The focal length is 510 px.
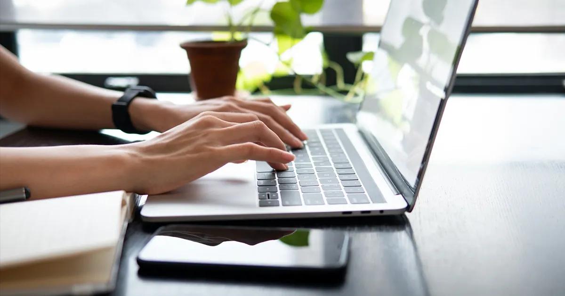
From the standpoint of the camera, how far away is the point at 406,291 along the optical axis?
0.45m

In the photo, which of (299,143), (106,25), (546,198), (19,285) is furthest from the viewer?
(106,25)

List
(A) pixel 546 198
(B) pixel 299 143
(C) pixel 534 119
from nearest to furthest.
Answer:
(A) pixel 546 198 < (B) pixel 299 143 < (C) pixel 534 119

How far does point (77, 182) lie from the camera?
1.97 feet

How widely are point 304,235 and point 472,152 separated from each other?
0.46 metres

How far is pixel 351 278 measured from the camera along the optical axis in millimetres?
467

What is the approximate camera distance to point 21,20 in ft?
4.76

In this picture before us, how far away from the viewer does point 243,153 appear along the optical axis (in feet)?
2.10

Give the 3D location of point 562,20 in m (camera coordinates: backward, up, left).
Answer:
(-1.41, 0.35, -0.78)

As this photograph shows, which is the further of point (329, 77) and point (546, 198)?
point (329, 77)

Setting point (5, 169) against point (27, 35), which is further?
point (27, 35)

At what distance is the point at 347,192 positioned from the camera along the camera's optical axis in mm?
631

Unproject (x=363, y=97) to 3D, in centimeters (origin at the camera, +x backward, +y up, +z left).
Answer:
(-102, 10, -16)

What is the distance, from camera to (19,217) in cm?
50

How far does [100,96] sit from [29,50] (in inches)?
31.3

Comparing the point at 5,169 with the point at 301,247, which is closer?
the point at 301,247

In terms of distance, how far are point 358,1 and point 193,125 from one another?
889mm

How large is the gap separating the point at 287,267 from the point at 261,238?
0.06 meters

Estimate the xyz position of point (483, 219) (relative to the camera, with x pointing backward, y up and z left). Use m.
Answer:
(-0.60, -0.08, -0.24)

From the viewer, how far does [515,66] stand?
1.49 meters

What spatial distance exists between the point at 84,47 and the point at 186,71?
0.33 meters

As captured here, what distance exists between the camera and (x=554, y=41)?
1506 mm

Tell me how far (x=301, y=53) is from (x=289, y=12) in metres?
0.34
